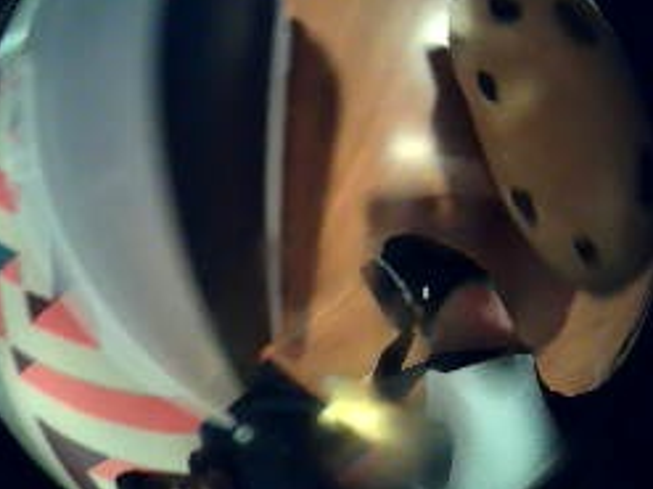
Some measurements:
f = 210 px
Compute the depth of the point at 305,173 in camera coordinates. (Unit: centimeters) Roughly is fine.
15 cm
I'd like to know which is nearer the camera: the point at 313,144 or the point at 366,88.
The point at 366,88
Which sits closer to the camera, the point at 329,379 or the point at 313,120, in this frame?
The point at 313,120
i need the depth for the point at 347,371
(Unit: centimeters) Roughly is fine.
23 cm
